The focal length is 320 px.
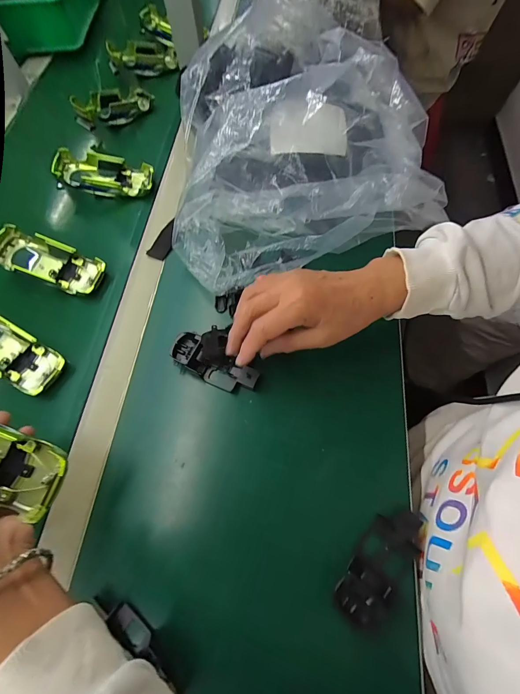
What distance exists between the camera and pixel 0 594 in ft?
0.589

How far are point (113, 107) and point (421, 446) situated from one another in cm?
68.0

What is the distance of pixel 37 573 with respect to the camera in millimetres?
201

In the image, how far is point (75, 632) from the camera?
0.612 ft

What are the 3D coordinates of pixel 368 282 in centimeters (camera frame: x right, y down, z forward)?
(9.7, -5.7, 28.8)

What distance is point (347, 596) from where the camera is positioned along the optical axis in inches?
10.61

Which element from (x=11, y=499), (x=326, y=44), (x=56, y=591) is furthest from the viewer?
(x=326, y=44)

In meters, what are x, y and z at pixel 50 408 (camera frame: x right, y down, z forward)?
(-0.241, 0.070, 0.371)

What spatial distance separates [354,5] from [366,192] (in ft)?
1.246

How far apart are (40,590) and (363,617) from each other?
9.32 inches

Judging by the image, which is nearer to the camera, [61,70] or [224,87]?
[224,87]

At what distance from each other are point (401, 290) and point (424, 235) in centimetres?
7.6

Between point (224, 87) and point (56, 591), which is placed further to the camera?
point (224, 87)

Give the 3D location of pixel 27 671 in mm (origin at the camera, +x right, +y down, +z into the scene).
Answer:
(-114, 159, 158)

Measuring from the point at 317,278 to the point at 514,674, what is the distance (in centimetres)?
25.9

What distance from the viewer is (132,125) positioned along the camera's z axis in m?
0.563

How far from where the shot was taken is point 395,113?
37.3cm

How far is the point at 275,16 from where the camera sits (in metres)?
0.479

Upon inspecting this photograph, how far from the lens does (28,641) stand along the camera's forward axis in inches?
6.64

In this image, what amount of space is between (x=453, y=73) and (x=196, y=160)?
2.995ft

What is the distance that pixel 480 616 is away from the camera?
0.177 meters

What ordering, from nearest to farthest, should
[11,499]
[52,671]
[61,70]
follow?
[52,671] < [11,499] < [61,70]

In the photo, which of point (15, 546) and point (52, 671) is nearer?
point (52, 671)
